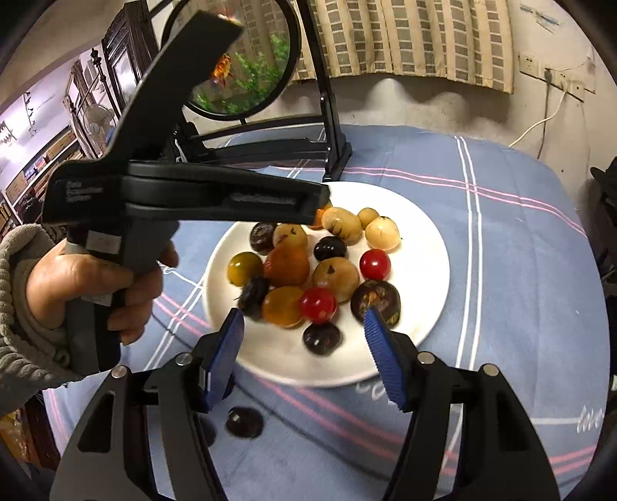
> Give me the direct distance from the point at x=131, y=165 to the red cherry tomato at x=318, y=304.
a) 1.4 inches b) 6.2 inches c) 0.7 inches d) 2.9 inches
b
> how far away is the red cherry tomato at x=318, y=304 from the camera in this shot
a) 2.4 inches b) 7.2 inches c) 4.1 inches
b
> How far away does the point at x=429, y=380 sit from the point where this was shot?
a) 1.0 inches b) 3.7 inches c) 1.6 inches d) 2.4 inches
d
> depth from camera for the point at x=184, y=370
a) 2.7 inches b) 1.1 inches c) 1.7 inches d) 4.2 inches
a
> Do you think the point at x=477, y=349 or the point at x=433, y=145 is closer to the camera?
a) the point at x=433, y=145 b) the point at x=477, y=349
b
